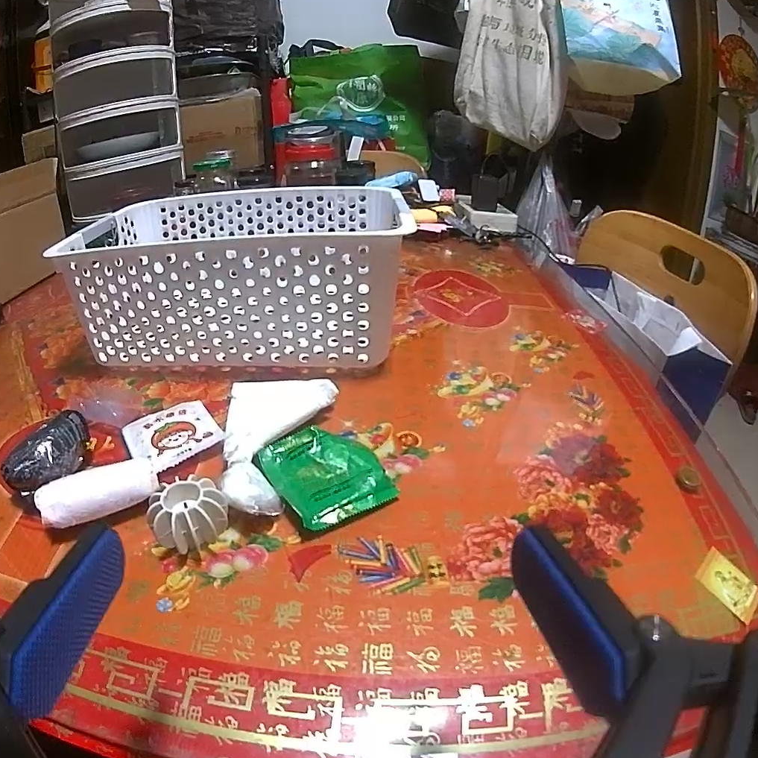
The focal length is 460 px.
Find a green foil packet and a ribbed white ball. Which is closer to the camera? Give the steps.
Green foil packet: at (327, 479), depth ~ 26.5 cm
Ribbed white ball: at (185, 516), depth ~ 22.1 cm
Compare the depths: 22.1 < 26.5
Answer: ribbed white ball
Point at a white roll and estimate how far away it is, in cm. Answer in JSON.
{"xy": [96, 490], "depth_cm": 24.0}
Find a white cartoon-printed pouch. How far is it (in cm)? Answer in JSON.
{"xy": [174, 438], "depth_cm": 30.4}
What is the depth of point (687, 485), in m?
0.25
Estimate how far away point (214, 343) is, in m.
0.36
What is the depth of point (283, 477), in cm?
26.7
